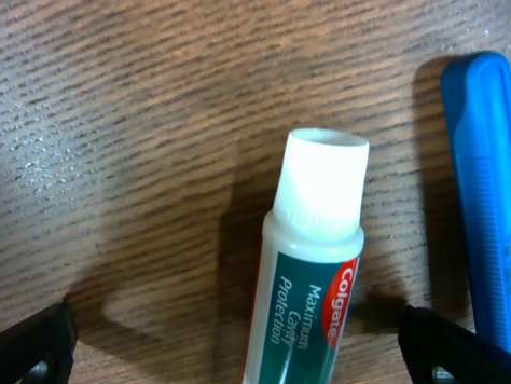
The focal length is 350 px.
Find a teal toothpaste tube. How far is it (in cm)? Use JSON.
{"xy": [312, 244], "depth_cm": 6.7}
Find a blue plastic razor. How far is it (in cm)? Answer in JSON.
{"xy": [478, 90], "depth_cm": 6.8}
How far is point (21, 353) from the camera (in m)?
0.071
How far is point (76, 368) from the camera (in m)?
0.103
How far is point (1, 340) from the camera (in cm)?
6.9
